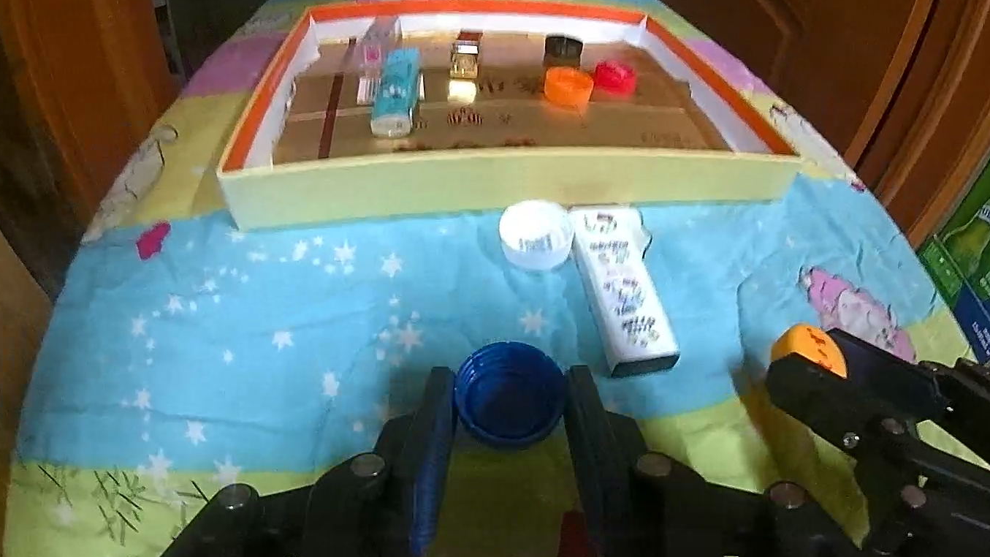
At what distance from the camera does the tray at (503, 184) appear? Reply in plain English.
The depth of the tray at (503, 184) is 7.5 inches.
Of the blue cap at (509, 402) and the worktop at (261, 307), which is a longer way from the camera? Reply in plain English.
Ranking the blue cap at (509, 402) and the worktop at (261, 307) by depth, the farther comes out as the worktop.
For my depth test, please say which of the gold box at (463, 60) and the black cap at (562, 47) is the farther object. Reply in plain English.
Measured from the camera, the farther of the gold box at (463, 60) and the black cap at (562, 47) is the black cap.
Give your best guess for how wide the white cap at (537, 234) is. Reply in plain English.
The estimated width of the white cap at (537, 234) is 1.2 inches.
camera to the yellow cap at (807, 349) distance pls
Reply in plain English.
The yellow cap at (807, 349) is at a depth of 5.0 inches.
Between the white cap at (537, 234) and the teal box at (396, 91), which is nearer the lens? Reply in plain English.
Of the teal box at (396, 91) and the white cap at (537, 234), the camera is closer to the white cap.
